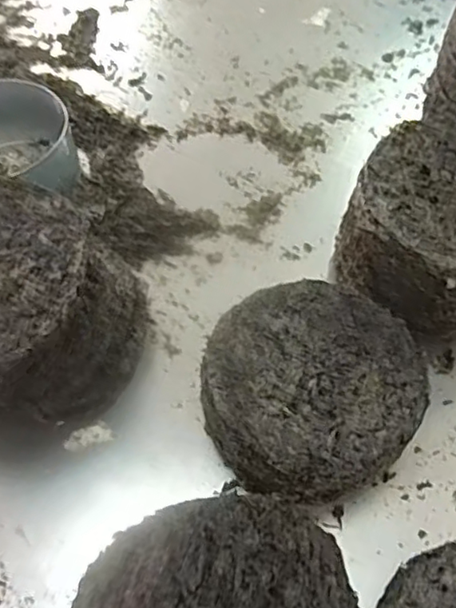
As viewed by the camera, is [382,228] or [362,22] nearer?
[382,228]

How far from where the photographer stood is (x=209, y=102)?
912 millimetres

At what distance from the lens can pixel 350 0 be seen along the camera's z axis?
3.464ft

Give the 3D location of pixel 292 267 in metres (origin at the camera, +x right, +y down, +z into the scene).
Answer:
(0.079, -0.040, 0.726)

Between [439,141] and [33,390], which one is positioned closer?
[33,390]

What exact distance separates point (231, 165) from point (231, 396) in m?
0.405

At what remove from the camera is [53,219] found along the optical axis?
0.548m

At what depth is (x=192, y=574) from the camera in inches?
13.47

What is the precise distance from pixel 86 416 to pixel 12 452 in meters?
0.080

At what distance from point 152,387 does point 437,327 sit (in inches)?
11.98

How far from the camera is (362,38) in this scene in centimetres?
98.8

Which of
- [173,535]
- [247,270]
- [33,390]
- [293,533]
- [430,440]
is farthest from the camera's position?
[247,270]

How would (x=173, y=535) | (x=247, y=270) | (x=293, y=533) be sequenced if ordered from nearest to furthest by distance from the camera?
(x=173, y=535) < (x=293, y=533) < (x=247, y=270)

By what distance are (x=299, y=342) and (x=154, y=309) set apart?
19.8 centimetres

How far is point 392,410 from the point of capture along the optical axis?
51.8 centimetres

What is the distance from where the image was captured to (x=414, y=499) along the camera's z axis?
0.547m

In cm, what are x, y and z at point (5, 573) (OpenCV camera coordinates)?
(-19.6, 24.0, 51.7)

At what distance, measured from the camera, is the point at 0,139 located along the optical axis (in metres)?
0.856

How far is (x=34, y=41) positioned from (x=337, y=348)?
743 millimetres

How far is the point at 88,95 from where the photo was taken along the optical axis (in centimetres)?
92.0

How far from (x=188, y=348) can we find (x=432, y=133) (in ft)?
1.111

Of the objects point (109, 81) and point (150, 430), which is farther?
point (109, 81)

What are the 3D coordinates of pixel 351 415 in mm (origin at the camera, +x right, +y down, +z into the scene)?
(109, 99, 514)
